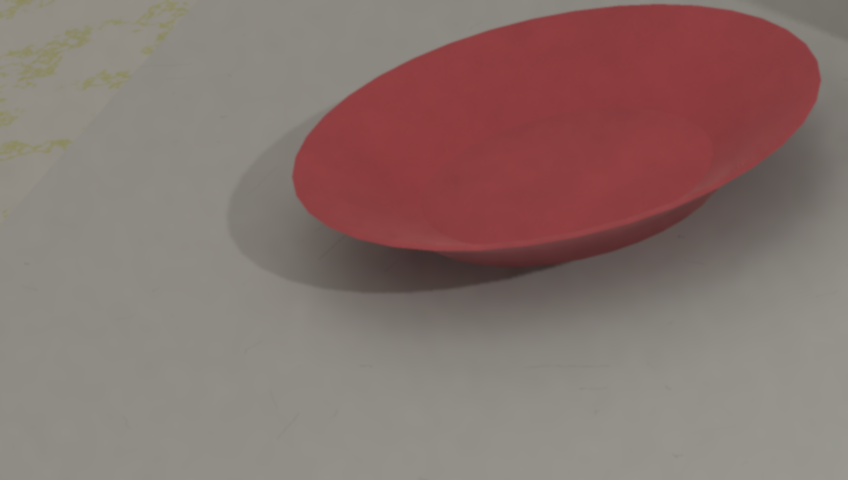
Of the plate near <557, 133> and the point at <714, 343>, the more remote from the camera is the plate near <557, 133>.
The point at <641, 217> has a depth from the camera of 76 centimetres.
Between the point at <390, 375> and the plate near <557, 133>, the distance is 12 centimetres.
Looking at the point at <362, 18> and the point at <671, 227>, what sits nearer the lens is the point at <671, 227>.
The straight-line distance between the point at <641, 217> and the point at <714, 343> is 4 centimetres.
